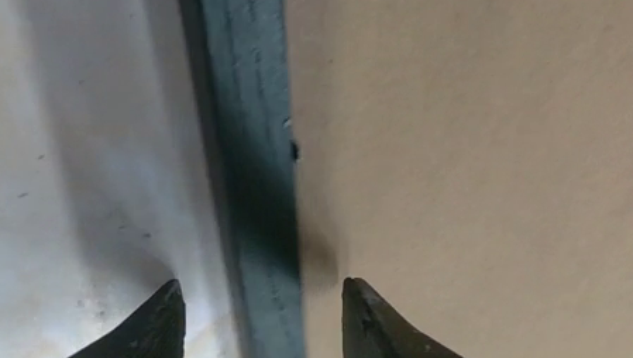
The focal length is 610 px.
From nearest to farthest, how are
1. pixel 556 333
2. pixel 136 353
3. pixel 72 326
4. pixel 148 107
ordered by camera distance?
1. pixel 136 353
2. pixel 148 107
3. pixel 72 326
4. pixel 556 333

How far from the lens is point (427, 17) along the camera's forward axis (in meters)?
0.132

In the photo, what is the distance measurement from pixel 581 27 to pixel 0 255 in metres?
0.142

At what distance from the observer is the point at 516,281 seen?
0.200 meters

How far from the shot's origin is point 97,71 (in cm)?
10.9

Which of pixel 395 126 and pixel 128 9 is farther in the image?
pixel 395 126

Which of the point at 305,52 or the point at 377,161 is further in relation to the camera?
the point at 377,161

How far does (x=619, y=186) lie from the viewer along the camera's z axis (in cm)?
19.6

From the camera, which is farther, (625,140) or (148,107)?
(625,140)

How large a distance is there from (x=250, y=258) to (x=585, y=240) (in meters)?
0.119

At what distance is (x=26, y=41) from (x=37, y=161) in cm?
2.4

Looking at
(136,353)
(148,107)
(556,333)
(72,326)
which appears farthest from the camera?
(556,333)

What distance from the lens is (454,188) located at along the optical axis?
0.164 meters

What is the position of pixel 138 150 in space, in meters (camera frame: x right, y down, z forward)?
(-0.036, -0.006, 0.122)

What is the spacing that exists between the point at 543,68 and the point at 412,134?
3.7 cm

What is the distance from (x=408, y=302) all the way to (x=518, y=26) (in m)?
0.084

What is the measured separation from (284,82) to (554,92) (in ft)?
0.249

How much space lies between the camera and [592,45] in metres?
0.157

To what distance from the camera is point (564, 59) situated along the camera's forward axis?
6.15 inches

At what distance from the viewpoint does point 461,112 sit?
0.494ft

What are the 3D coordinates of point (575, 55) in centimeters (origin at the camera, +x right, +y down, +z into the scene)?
(6.3, -3.0, 15.7)

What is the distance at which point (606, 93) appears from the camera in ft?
0.555

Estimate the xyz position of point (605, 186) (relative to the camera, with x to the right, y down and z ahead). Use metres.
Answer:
(0.087, 0.003, 0.192)
